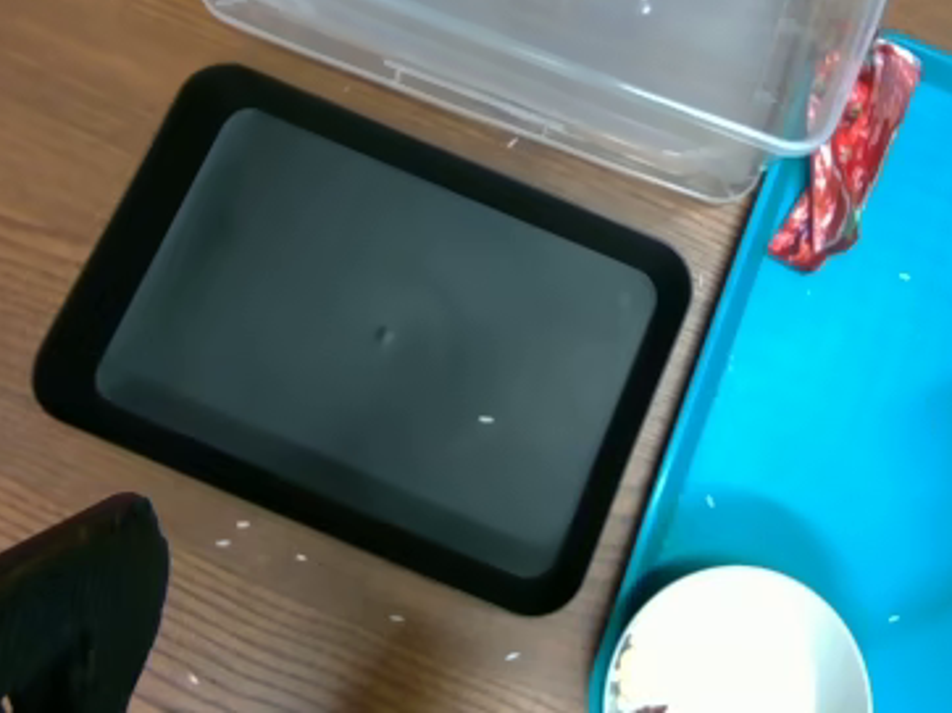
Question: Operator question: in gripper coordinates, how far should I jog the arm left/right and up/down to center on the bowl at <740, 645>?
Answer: The gripper should go 7.9 cm right and 28.0 cm down.

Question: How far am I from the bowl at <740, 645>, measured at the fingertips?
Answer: Around 35.9 cm, I'd say.

